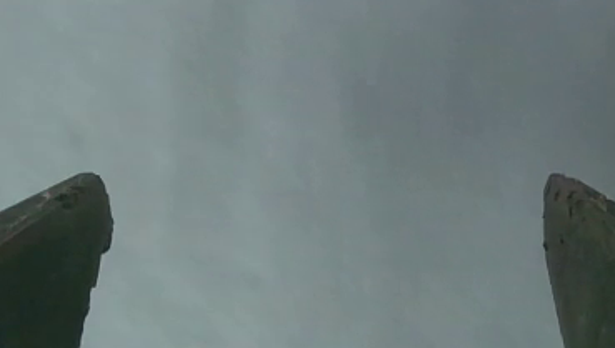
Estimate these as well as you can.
1. Find the depth of the spot at (115,278). No need to be exact.
265 mm
2. what is distance of the spot at (569,62) to the camera
No need to be exact.
199 mm
3. Distance of the spot at (132,89) from camera < 180 mm? Reply YES or NO.
NO
4. Checking: how far is the spot at (357,193) from the spot at (255,267)? No need to be exact.
44 mm
5. What's the distance from my viewpoint to the spot at (357,193)? No need to be exact.
227 mm
